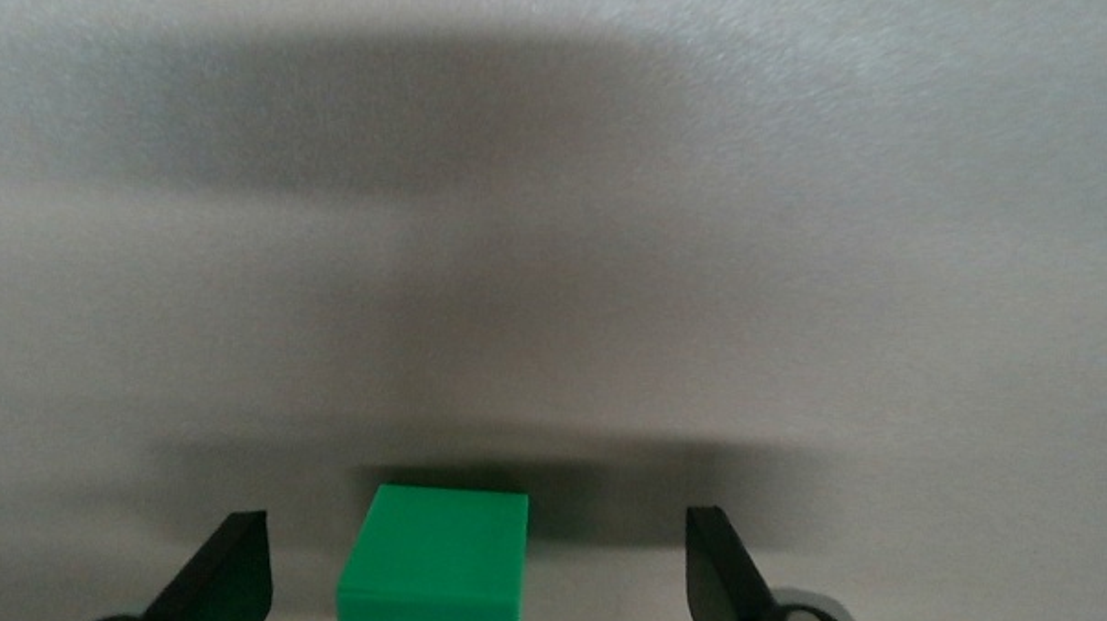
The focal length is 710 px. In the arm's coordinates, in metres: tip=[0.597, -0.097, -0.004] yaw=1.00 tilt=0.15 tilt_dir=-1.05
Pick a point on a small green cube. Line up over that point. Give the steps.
Small green cube: pixel (433, 592)
Spot straight below the gripper: (478, 521)
Gap right in the image ≈ -0.004 m
Gap up in the image ≈ 0.007 m (as if seen from straight overhead; perspective puts the point's pixel below the landing spot)
Image right, in the arm's axes = (cos(yaw), sin(yaw)) = (cos(1.00), sin(1.00)) = (0.540, 0.841)
Image up, in the arm's axes = (-sin(yaw), cos(yaw)) = (-0.841, 0.540)
Move = gap right * image right + gap up * image up = -0.004 * (0.540, 0.841) + 0.007 * (-0.841, 0.540) = (-0.008, 0.000) m
Target = tip + move = (0.597, -0.097) + (-0.008, 0.000) = (0.589, -0.097) m
Length of the move = sqrt((-0.008)^2 + 0.000^2) = 0.008 m
Lined up before moving (within 0.02 m)? 0.008 < 0.02, so yes
